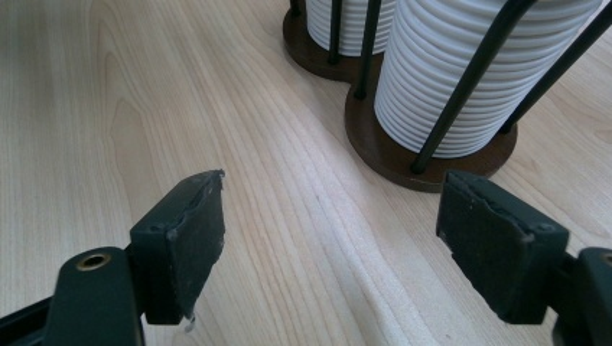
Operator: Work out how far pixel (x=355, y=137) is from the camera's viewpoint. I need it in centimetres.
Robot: around 19.7 centimetres
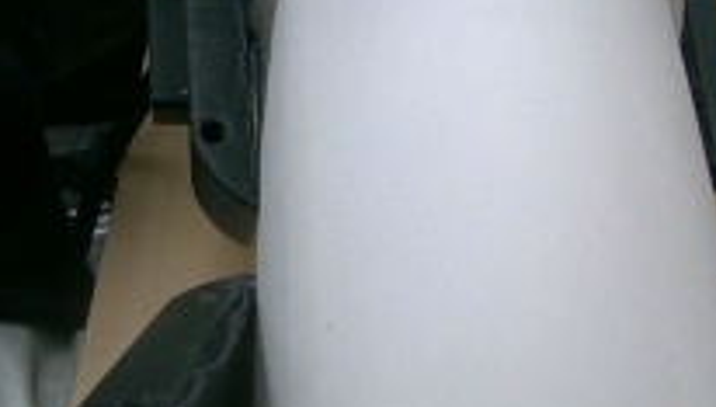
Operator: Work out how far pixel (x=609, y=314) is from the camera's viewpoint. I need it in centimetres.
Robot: around 6.7 centimetres
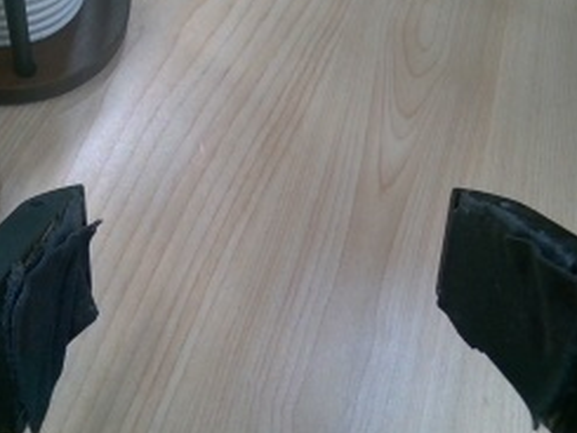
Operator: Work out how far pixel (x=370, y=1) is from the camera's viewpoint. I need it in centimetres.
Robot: around 28.7 centimetres
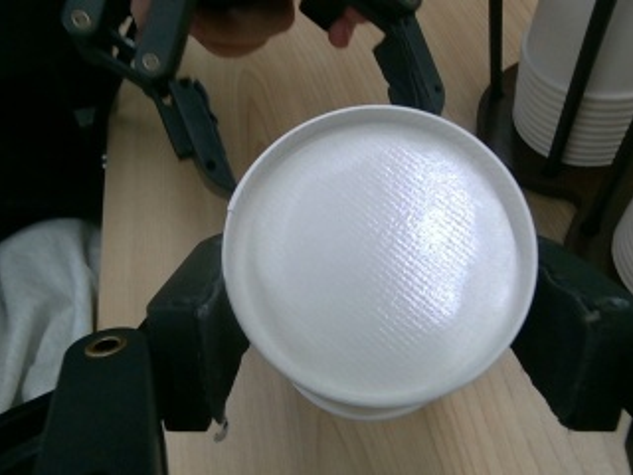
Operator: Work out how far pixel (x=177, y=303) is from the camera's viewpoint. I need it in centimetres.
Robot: around 7.0 centimetres
